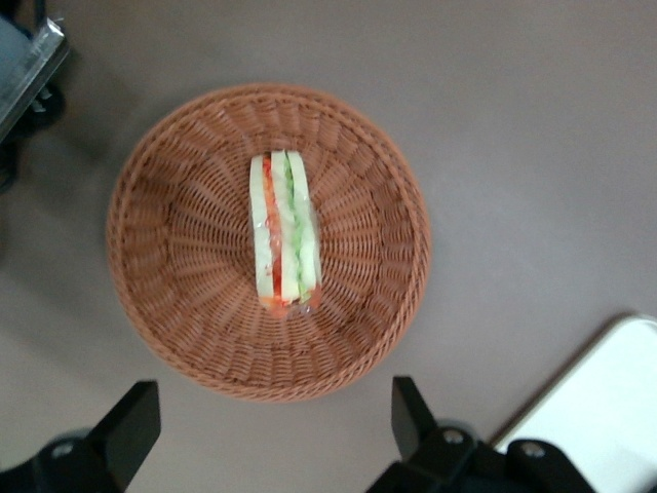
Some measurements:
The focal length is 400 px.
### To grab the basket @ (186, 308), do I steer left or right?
Left

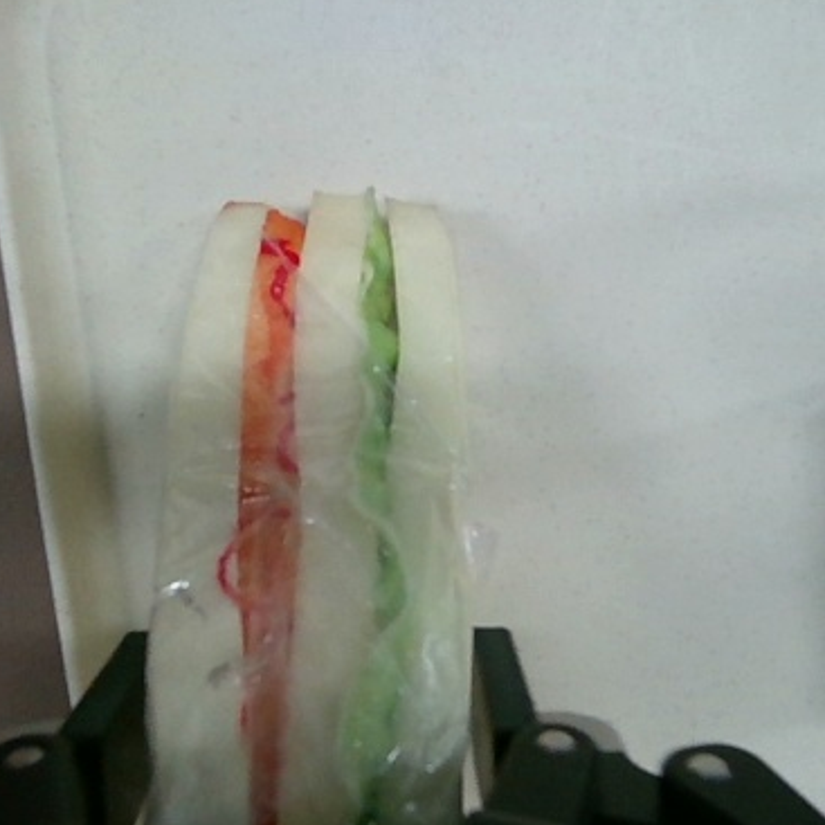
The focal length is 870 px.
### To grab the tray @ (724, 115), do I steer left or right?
Right

